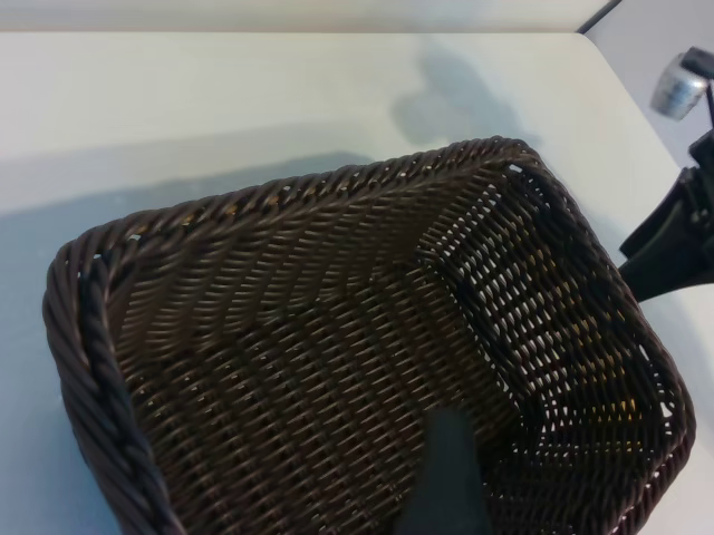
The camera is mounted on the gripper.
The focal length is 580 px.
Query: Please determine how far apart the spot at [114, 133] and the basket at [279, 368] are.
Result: 134 millimetres
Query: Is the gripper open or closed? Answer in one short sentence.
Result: The gripper looks open, with a dark finger at the bottom and another at the right edge, set well apart.
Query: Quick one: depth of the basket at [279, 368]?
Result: 245 millimetres
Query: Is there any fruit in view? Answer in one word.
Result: No
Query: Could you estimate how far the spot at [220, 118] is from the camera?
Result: 300 millimetres
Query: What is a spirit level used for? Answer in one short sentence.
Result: It is used to check whether a surface is perfectly horizontal or vertical.
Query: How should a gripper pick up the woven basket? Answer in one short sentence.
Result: Put one finger on each side of its rim, grip it gently but firmly, and lift it straight up.
